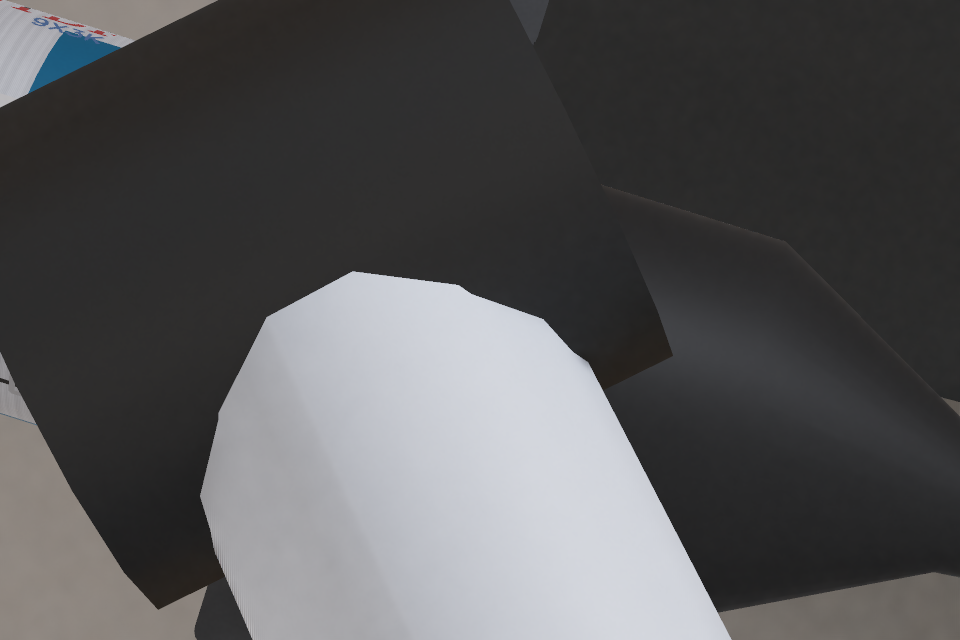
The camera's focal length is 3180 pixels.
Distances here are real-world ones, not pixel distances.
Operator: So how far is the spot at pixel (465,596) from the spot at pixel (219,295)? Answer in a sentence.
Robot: Between the spot at pixel (465,596) and the spot at pixel (219,295), the distance is 0.053 m.
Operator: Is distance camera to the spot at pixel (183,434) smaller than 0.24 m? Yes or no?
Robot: No
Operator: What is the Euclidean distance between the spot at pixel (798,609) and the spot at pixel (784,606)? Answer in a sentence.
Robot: Measured point to point, the spot at pixel (798,609) and the spot at pixel (784,606) are 0.008 m apart.
